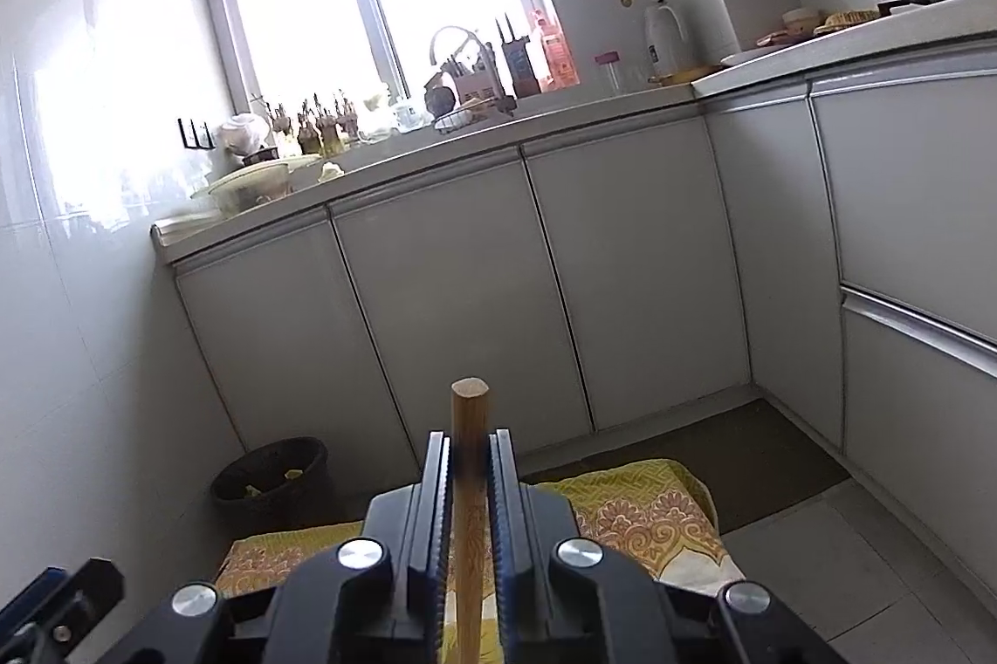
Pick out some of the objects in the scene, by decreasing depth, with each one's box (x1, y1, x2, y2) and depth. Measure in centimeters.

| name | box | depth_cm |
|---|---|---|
| red plastic bottle | [529, 10, 580, 91] | 148.1 |
| dark floor mat | [524, 400, 847, 533] | 99.1 |
| black trash bin | [210, 437, 338, 538] | 87.3 |

